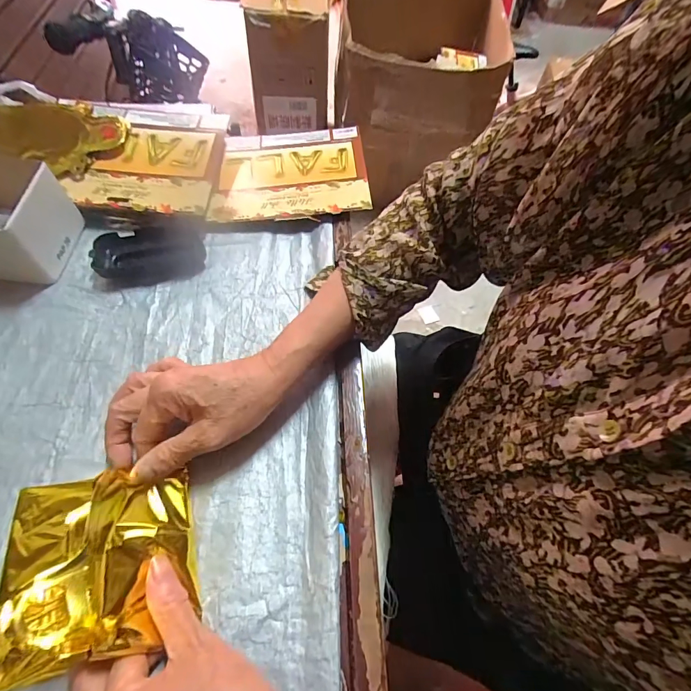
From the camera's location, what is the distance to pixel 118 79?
87.4 cm

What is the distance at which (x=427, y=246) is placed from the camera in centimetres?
33.3

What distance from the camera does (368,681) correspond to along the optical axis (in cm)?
25.5

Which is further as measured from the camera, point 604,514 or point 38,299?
point 38,299

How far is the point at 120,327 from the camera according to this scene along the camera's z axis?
15.58 inches

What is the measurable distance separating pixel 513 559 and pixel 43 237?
1.637 feet

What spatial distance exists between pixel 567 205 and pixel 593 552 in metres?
0.198

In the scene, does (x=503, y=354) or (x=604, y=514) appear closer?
(x=604, y=514)

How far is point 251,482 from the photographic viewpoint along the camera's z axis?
32.6cm

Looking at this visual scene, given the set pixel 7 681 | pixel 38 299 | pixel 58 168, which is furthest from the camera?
pixel 58 168

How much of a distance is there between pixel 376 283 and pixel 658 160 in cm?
19.2

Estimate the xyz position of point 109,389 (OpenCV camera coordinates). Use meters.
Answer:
(-0.217, 0.041, 0.364)

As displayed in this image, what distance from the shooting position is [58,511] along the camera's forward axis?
30.3cm

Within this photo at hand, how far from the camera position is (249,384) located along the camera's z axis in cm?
29.9

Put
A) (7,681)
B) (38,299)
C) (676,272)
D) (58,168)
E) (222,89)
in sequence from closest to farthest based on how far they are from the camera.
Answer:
(676,272) → (7,681) → (38,299) → (58,168) → (222,89)

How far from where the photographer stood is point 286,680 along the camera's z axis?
261mm

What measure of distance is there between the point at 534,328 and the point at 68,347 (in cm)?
40.8

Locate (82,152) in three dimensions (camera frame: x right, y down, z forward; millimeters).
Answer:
(-304, -223, 458)

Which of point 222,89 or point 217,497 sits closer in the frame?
point 217,497

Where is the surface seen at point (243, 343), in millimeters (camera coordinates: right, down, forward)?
(-101, -2, 392)

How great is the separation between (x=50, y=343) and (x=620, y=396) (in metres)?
0.462

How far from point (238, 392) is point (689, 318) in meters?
0.264

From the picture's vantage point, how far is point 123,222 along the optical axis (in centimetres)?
46.1
